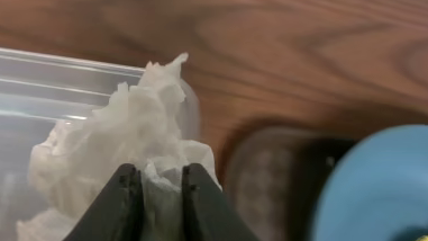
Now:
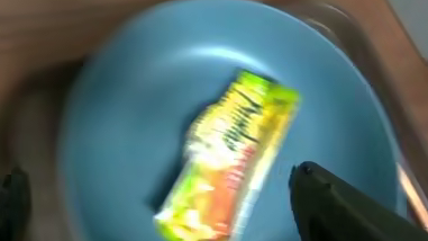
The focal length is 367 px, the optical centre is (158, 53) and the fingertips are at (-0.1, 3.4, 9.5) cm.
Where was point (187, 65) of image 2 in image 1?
[416, 187]
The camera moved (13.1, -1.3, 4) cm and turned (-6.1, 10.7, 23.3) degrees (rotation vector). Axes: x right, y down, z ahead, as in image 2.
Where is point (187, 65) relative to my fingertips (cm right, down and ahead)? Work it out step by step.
Same point in image 1: (416, 187)
Lens distortion: small
With the camera's turn undone = (416, 187) rotated by (6.1, -10.7, -23.3) degrees = (342, 48)
Shift in x = 342 − 187 = 155 px
Pixels from centre = 342 − 158 = 184 px
Depth = (focal length × move right − pixels from centre × move ahead) / shift = (367 × 13.1 − 184 × 4) / 155 = (4807.7 − 736) / 155 = 4071.7 / 155 = 26.3 cm
Right of the camera = (x − centre x) × depth / focal length = (187 − 158) × 26.3 / 367 = 2.1 cm
Down from the camera = (y − centre y) × depth / focal length = (65 − 53) × 26.3 / 367 = 0.9 cm
Offset = (right, down, depth) − fingertips = (2.1, 0.9, 26.3) − (-0.1, 3.4, 9.5) = (2.2, -2.5, 16.8) cm
Would closing now pinch that exact spot? no
